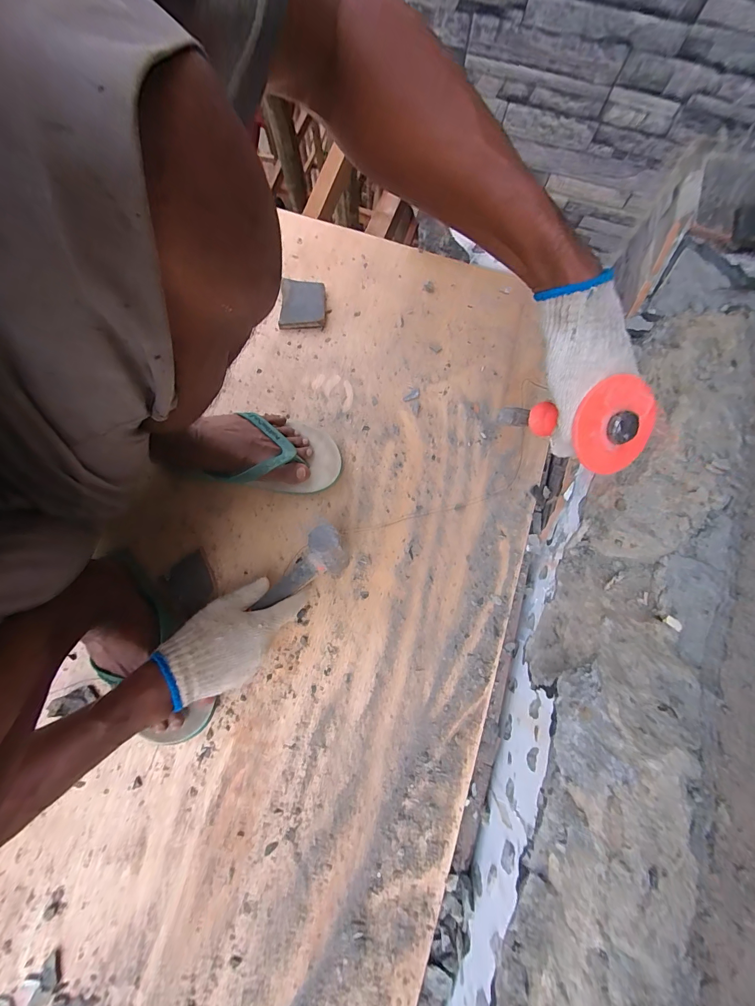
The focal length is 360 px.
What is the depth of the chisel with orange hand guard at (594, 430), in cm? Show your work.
Opposite edges: (509, 423), (641, 378)
Actual size: about 14.0 cm
Size in the image = sqrt((641 - 509)^2 + (423 - 378)^2) = 139 px
Depth = focal length * actual size / size in the image = 360 * 14.0 / 139 = 36.3 cm
